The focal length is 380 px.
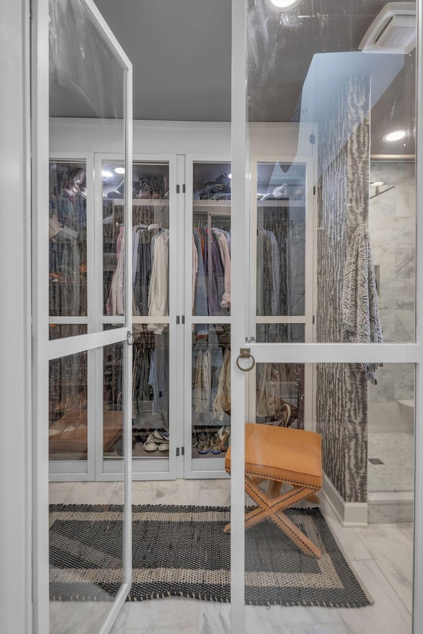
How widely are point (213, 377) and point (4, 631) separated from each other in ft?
6.72

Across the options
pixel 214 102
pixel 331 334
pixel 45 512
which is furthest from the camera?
pixel 214 102

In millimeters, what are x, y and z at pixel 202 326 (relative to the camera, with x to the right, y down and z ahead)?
(-68, 71, 2867)

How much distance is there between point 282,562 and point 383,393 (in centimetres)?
67

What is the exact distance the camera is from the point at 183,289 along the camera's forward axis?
9.25 ft

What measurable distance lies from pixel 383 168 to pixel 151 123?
79.8 inches

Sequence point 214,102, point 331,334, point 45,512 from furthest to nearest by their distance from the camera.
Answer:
1. point 214,102
2. point 331,334
3. point 45,512

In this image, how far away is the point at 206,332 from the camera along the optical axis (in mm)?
2875

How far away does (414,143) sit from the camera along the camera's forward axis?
125 cm

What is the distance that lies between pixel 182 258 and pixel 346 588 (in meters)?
2.16

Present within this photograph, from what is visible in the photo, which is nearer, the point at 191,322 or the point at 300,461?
the point at 300,461

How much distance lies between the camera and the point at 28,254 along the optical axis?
100 cm

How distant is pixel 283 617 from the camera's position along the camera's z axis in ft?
4.04

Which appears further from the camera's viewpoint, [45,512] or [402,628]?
[402,628]

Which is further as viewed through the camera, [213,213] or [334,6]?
[213,213]

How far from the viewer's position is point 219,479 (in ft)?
9.39

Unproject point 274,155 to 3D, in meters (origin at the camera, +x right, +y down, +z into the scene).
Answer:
(0.21, -0.54, 1.26)

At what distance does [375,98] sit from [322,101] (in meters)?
0.18

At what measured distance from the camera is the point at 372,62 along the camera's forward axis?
4.10 feet

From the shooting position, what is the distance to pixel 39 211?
103 cm

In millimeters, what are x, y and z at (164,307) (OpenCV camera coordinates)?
(-356, -70, 2828)

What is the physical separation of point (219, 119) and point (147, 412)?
2257mm

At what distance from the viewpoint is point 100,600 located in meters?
1.45
